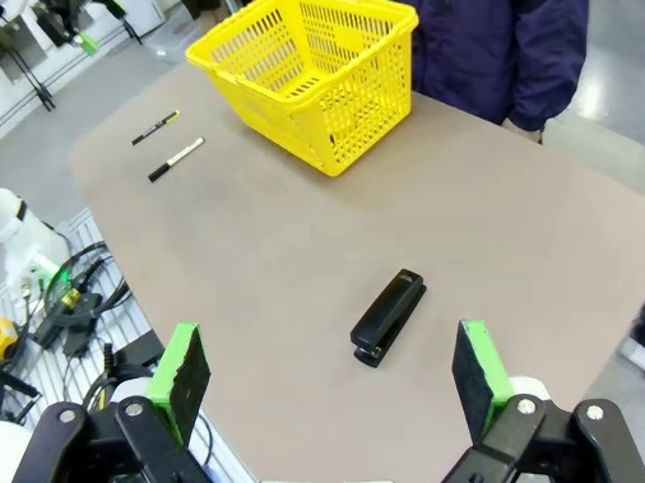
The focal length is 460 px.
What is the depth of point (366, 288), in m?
0.58
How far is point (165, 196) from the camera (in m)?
0.83
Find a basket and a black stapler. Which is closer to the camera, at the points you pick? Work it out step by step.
Basket: at (311, 63), depth ≈ 92.8 cm
Black stapler: at (372, 335), depth ≈ 49.0 cm
Depths: 49.0 < 92.8
Closer: black stapler
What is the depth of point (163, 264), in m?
0.72
